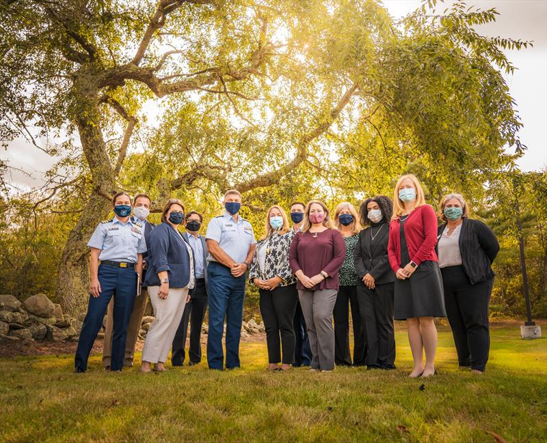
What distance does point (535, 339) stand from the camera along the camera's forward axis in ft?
58.9

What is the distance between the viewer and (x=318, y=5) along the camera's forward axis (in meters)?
9.80

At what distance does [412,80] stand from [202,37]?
707 centimetres

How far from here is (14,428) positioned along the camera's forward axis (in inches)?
118

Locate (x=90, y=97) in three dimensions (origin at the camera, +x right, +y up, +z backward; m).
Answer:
(-4.52, 3.06, -11.24)

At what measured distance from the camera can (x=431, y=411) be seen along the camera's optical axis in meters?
3.29

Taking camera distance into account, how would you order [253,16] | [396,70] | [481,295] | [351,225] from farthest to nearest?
[253,16] → [396,70] → [351,225] → [481,295]

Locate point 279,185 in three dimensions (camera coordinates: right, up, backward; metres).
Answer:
(0.15, 0.94, -11.75)

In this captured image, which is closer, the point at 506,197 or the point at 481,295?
the point at 481,295

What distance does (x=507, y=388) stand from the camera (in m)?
4.05

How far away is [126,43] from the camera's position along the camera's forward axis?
1373cm

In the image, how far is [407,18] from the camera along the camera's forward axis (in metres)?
9.23

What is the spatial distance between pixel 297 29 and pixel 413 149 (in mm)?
3945

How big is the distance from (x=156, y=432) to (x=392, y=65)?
7.36 metres

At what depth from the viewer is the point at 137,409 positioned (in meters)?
3.31

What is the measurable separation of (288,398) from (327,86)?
26.2 ft

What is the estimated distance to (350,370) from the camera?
5.55 metres

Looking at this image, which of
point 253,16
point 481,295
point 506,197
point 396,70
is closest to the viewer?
point 481,295

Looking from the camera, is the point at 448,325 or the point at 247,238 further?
the point at 448,325

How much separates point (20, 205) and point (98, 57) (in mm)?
5366

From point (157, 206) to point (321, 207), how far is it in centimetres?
778

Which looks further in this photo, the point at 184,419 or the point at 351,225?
the point at 351,225

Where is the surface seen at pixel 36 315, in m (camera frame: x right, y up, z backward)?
(-5.80, -2.29, -11.12)
